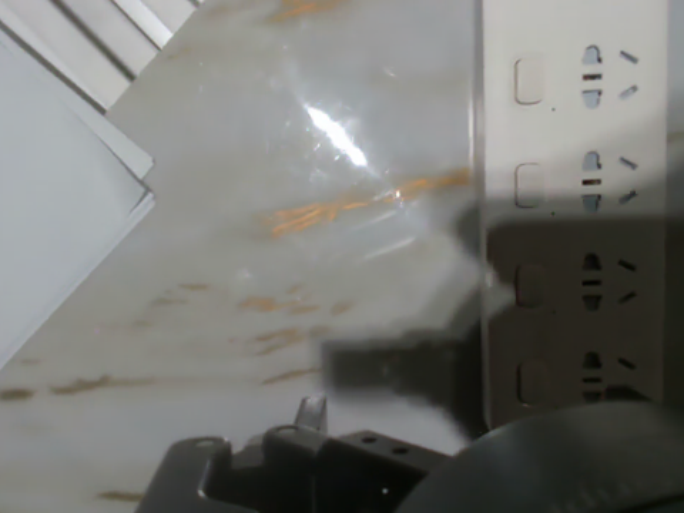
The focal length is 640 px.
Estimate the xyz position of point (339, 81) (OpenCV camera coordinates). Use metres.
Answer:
(-0.001, -0.081, 0.298)

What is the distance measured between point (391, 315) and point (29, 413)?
0.188 metres

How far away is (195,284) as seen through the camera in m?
0.314

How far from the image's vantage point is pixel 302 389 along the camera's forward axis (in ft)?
1.033

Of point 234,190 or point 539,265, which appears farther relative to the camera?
point 234,190

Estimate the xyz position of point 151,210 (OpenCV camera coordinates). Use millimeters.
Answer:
(-91, -22, 312)

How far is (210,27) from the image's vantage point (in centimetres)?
30.0

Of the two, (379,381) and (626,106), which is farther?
(379,381)

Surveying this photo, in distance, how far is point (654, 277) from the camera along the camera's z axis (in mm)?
267

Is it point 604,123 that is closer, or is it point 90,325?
point 604,123

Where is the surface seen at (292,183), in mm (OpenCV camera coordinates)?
(-23, -35, 305)

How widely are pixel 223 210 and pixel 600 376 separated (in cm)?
18.6

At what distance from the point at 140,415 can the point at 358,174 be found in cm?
16.1

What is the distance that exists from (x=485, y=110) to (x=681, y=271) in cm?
12.1

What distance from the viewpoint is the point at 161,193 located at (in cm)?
31.0

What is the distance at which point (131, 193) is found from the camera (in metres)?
0.310

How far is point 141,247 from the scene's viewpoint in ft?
1.029

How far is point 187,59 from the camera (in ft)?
0.993

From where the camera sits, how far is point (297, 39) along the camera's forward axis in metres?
0.298

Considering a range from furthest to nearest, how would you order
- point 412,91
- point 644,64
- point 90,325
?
1. point 90,325
2. point 412,91
3. point 644,64

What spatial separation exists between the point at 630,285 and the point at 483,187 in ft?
0.241

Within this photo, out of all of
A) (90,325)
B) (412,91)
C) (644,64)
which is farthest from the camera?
(90,325)

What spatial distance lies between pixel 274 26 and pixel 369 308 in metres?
0.138
